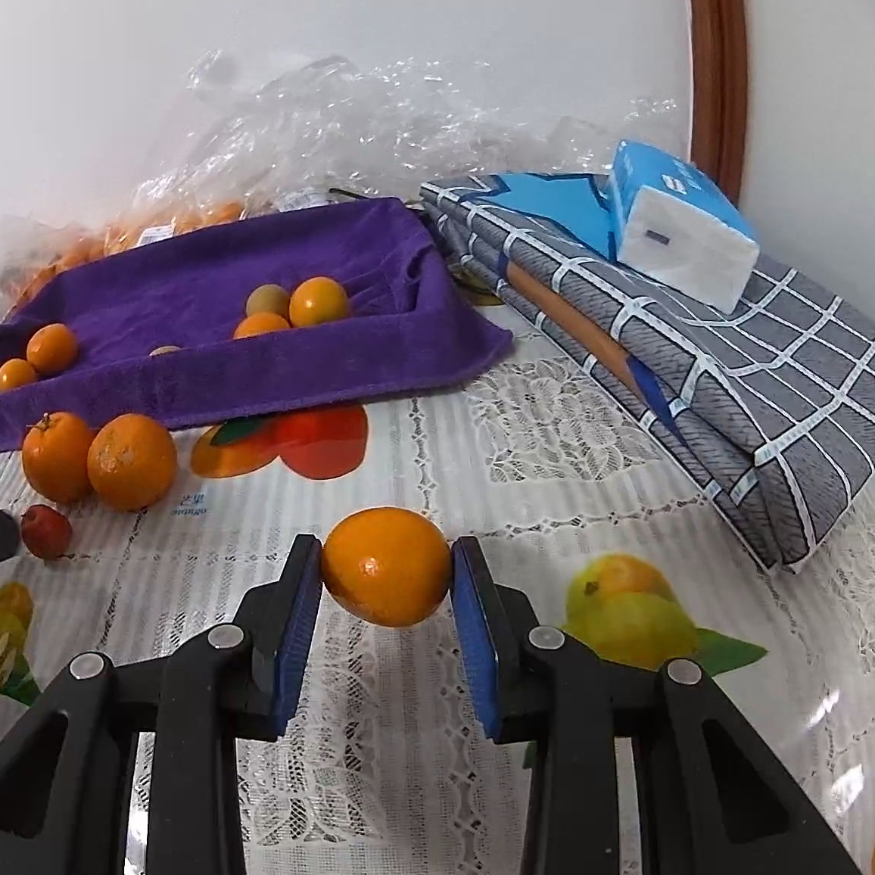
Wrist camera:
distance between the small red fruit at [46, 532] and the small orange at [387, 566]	15.3 centimetres
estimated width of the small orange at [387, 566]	3.1 centimetres
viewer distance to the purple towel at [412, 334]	20.0 centimetres
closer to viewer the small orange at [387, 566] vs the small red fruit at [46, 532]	the small orange
